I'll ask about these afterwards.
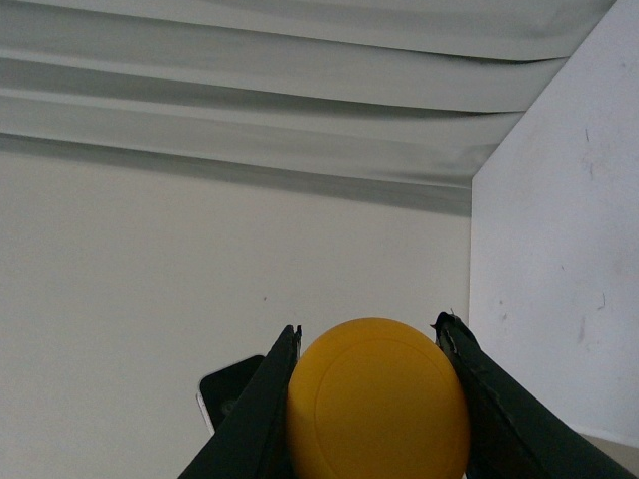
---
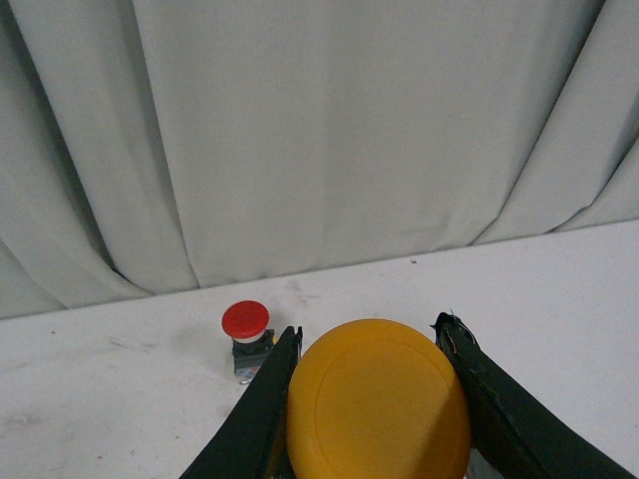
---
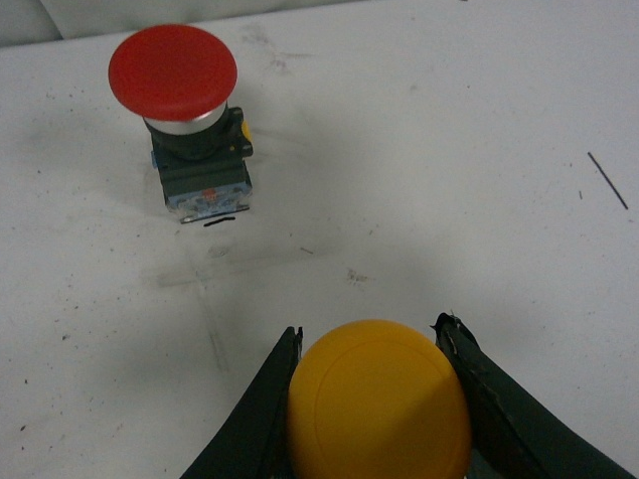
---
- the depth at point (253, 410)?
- 7.3 centimeters
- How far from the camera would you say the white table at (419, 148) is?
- 21.6 centimeters
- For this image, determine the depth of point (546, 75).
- 25.0 centimeters
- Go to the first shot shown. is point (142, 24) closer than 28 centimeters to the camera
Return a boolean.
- False
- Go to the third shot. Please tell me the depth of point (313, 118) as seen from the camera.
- 21.9 centimeters
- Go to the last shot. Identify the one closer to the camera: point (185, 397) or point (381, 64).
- Point (185, 397)
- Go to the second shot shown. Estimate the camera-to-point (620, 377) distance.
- 36.1 centimeters
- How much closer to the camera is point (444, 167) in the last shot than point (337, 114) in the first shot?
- 45.9 centimeters
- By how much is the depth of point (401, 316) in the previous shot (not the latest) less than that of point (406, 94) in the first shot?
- 19.4 centimeters
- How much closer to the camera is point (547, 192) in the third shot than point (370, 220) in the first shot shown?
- 63.7 centimeters
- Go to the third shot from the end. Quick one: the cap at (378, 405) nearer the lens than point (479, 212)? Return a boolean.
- True
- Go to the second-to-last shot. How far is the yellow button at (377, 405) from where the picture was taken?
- 7.4 centimeters
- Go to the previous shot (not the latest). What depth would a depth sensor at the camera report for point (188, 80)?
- 27.4 centimeters
